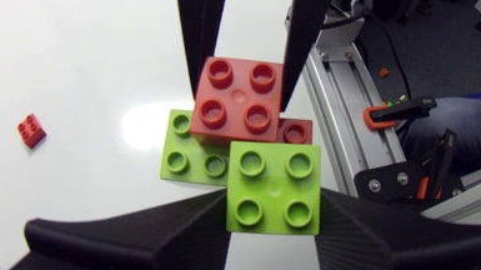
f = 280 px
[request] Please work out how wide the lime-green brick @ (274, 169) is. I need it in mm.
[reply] Roughly 31 millimeters.
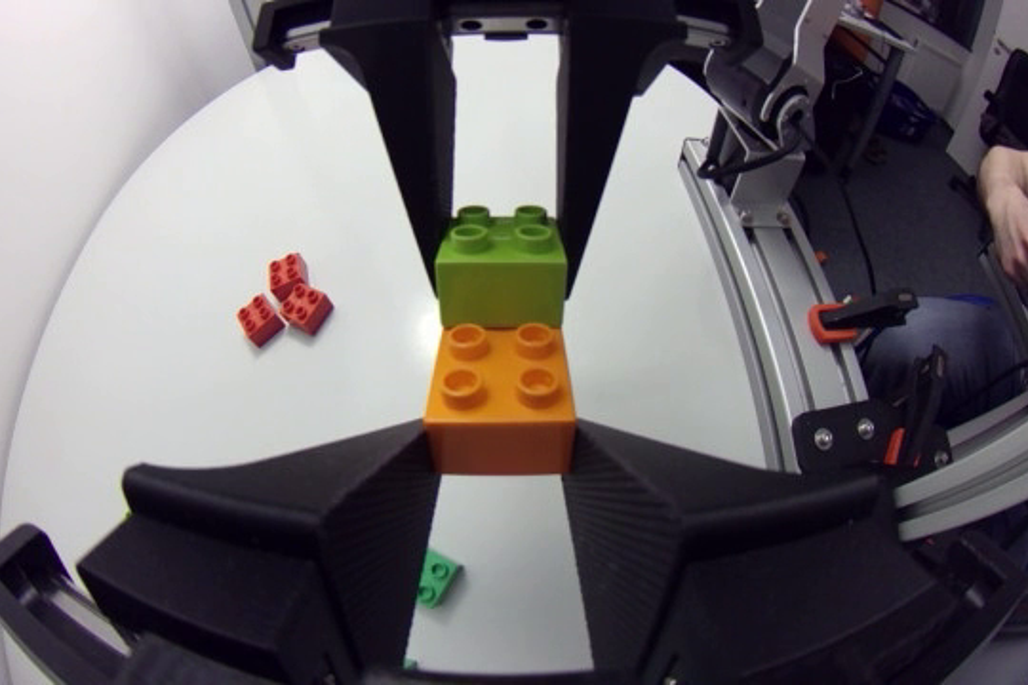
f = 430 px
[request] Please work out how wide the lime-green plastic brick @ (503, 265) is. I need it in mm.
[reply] Roughly 30 millimeters.
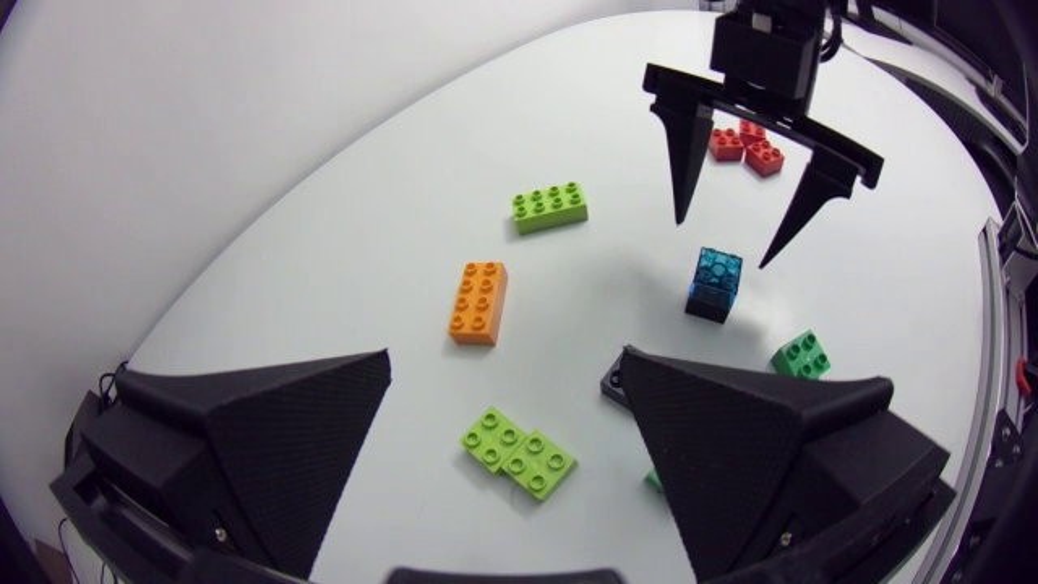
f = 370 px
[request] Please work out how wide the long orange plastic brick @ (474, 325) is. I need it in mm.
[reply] Roughly 34 millimeters.
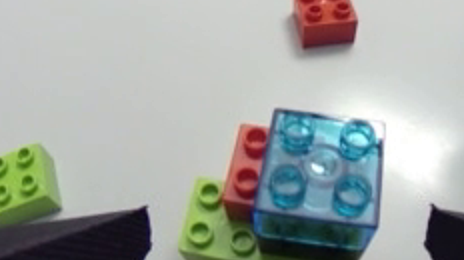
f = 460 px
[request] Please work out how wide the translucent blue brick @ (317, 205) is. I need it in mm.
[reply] Roughly 30 millimeters.
